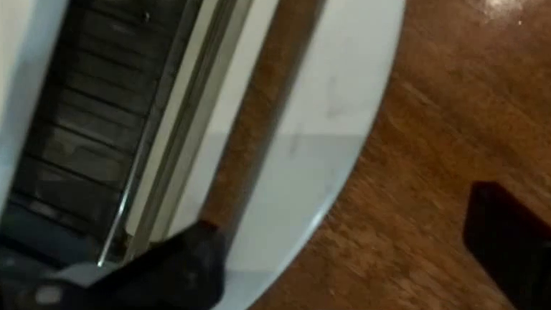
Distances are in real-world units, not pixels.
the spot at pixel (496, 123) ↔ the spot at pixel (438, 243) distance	3 inches
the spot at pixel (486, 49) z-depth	12 inches
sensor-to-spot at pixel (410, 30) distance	12 inches
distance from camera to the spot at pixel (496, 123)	12 inches
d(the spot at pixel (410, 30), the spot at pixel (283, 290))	7 inches
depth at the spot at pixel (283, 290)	13 inches
